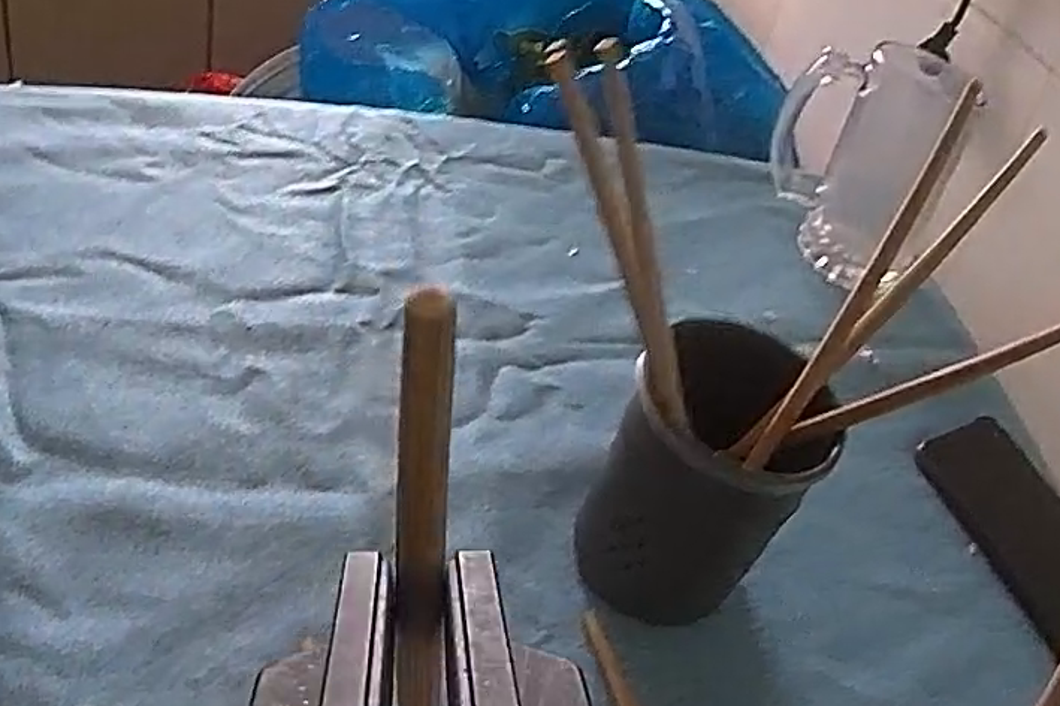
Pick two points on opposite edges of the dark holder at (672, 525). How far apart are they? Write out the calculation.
True size ≈ 12.5 cm
Edge pixels: (590, 592), (789, 348)
Size in the image = sqrt((789 - 590)^2 + (592 - 348)^2) = 315 px
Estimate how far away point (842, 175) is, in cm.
54.4
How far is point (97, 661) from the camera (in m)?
0.303
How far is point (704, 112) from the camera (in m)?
0.734
